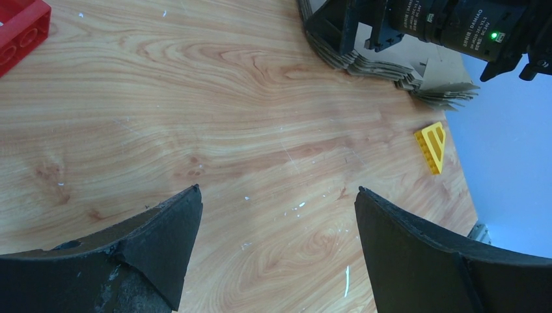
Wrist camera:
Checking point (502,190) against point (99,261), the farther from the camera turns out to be point (502,190).
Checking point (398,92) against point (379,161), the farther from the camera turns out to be point (398,92).
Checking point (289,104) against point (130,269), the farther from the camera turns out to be point (289,104).
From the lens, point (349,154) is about 378 mm away.
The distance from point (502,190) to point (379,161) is 479 mm.
